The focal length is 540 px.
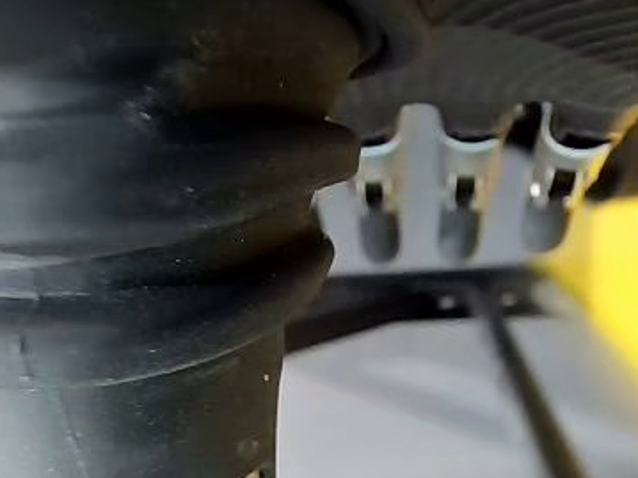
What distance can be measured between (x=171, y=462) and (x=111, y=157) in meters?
0.041

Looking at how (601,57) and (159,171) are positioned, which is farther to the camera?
(601,57)

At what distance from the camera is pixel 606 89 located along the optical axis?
0.097 meters

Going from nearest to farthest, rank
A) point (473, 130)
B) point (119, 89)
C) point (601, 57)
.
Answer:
point (119, 89) → point (601, 57) → point (473, 130)

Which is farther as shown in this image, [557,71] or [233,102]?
[557,71]

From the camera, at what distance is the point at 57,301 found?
6.0 centimetres

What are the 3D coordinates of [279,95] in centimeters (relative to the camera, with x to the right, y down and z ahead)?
(-0.4, -1.5, 6.0)

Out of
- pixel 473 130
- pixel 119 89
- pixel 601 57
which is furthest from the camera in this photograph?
pixel 473 130

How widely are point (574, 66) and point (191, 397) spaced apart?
80 millimetres

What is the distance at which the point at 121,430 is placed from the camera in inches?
2.62

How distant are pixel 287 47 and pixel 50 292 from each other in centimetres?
3.5

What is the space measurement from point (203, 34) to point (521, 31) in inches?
2.11

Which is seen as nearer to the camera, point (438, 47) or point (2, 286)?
point (2, 286)

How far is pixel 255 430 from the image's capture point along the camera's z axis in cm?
7.4

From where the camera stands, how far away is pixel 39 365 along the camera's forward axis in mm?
60

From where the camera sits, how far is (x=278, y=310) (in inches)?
2.61

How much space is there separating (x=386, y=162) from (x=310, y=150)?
104mm

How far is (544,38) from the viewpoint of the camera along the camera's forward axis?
84 millimetres

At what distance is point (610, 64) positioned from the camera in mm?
90

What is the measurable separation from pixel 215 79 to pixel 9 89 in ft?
0.053

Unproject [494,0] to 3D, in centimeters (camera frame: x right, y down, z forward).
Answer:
(2.4, -3.2, 7.7)

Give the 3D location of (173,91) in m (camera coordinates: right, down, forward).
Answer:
(-0.012, -0.012, 0.051)

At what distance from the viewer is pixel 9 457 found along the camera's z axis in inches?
2.72
